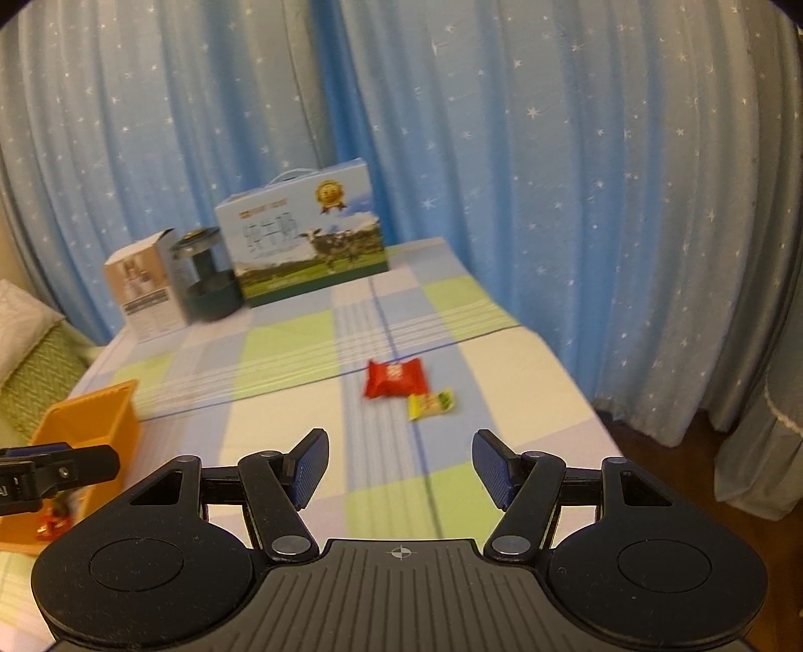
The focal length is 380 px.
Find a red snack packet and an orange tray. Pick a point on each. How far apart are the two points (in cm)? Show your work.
Red snack packet: pixel (397, 377), depth ≈ 40.4 cm
Orange tray: pixel (91, 427), depth ≈ 41.3 cm
Gap across the image ≈ 46.8 cm
Depth gap = 41.3 - 40.4 = 0.9 cm
Total distance = sqrt(gap across the image^2 + depth gap^2) = sqrt(46.8^2 + 0.9^2) = 46.8 cm
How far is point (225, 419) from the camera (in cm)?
42.7
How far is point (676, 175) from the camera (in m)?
0.654
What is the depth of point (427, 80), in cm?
63.6
